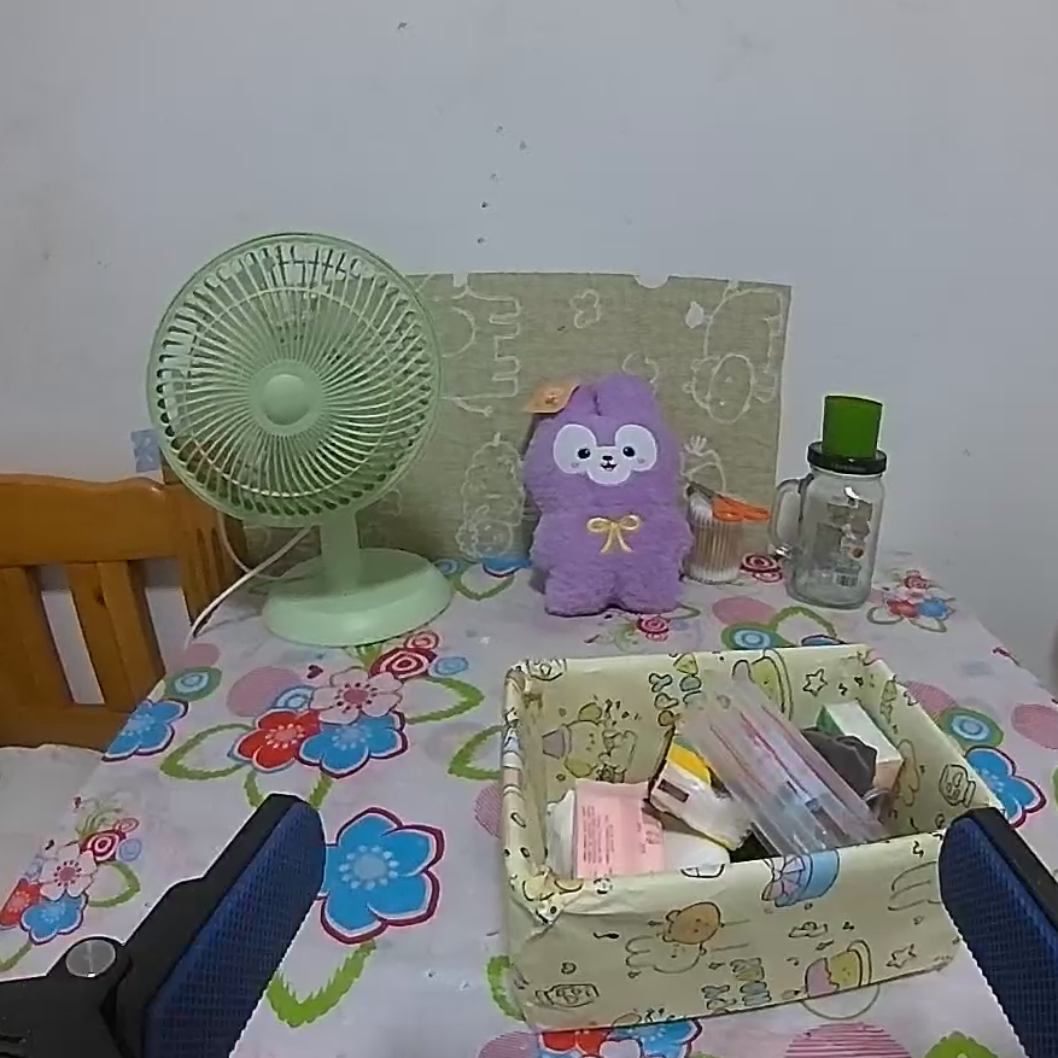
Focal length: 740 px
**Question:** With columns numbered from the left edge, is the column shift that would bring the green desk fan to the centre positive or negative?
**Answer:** Positive.

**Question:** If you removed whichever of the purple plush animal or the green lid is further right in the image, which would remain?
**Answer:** The purple plush animal.

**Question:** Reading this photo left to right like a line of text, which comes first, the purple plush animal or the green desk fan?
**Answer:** The green desk fan.

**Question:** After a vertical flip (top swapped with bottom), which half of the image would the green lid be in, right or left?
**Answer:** Right.

